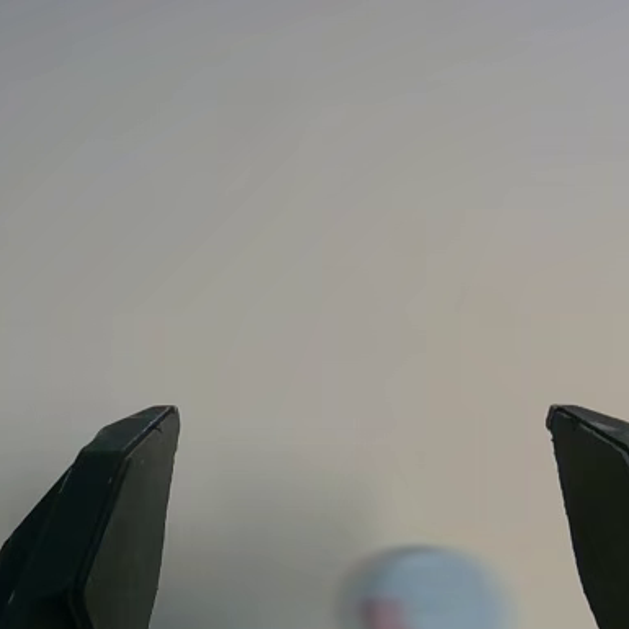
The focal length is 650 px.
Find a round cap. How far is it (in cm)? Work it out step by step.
Location: (428, 605)
Endpoints: (341, 623), (506, 606)
Span in the image = √((506 - 341)² + (623 - 606)²) = 166 px
Physical span ≈ 5.5 cm
Distance = focal length × physical span / span in the image = 650 × 5.5 / 166 = 21.5 cm
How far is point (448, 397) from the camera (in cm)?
26.5
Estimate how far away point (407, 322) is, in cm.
29.4
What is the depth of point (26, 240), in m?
0.357
